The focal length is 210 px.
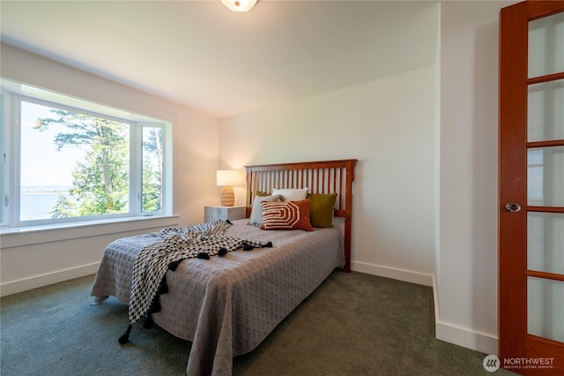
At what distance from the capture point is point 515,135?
1.15 metres

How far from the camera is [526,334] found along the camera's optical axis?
112 centimetres

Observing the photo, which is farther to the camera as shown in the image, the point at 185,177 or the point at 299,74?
the point at 185,177

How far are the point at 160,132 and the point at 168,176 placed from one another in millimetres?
735

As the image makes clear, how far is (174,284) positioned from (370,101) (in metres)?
2.66

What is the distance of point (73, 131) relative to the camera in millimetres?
2658

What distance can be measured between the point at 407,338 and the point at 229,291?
1.25 metres

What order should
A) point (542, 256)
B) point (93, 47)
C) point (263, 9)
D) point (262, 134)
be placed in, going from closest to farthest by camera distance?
point (542, 256), point (263, 9), point (93, 47), point (262, 134)

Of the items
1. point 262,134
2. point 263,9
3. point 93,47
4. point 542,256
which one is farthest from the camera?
point 262,134

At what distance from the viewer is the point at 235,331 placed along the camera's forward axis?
1.12m

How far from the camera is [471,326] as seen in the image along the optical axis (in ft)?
4.29

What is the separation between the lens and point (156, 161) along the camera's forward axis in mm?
3334

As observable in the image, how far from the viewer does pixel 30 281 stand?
207 centimetres

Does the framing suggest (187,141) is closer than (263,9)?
No

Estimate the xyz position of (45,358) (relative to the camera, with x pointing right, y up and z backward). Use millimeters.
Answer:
(-1380, -995, -1218)

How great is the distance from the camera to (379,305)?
1796 mm

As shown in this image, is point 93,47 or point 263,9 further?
point 93,47

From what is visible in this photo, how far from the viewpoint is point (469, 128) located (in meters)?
1.32

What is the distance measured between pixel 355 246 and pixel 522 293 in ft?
4.97

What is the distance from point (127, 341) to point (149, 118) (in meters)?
2.81

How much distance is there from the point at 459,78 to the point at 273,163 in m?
2.32

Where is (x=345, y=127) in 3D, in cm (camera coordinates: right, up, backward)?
(82, 77, -267)

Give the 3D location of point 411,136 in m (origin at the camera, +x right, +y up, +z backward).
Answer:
(1.42, 0.56, -2.28)
